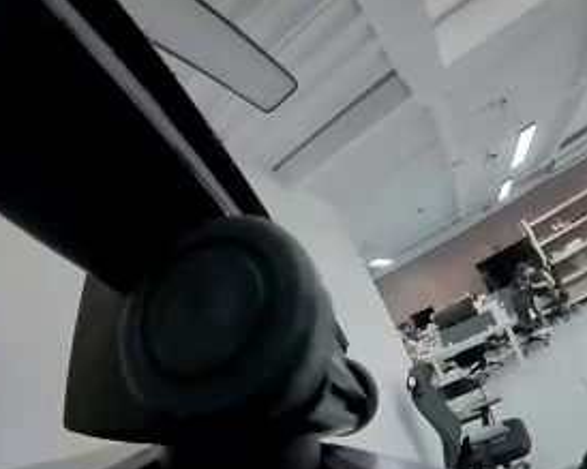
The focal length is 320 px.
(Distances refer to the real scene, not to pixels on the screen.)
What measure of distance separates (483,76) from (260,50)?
95.88 inches

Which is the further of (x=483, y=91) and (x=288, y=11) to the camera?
(x=483, y=91)

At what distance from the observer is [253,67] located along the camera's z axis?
1.186 metres

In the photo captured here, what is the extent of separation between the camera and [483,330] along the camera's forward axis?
14.090ft

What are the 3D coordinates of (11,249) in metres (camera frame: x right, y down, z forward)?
(-0.718, 0.013, 0.652)

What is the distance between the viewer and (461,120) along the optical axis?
10.488 ft

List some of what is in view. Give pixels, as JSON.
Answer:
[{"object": "black floor nozzle", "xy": [206, 320]}]

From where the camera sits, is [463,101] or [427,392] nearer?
[427,392]

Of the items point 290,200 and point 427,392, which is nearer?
point 427,392

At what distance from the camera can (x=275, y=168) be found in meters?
2.599

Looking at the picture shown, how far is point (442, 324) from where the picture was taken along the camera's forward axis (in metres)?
4.591

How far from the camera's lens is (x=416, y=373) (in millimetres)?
2155

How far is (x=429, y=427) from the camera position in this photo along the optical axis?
2.333m

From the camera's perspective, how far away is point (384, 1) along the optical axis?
1.399 metres

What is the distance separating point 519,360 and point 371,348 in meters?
3.941

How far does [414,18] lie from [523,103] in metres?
2.869

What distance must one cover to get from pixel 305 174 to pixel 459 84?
1.579 metres

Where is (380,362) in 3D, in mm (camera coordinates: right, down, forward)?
(636, 892, 2177)
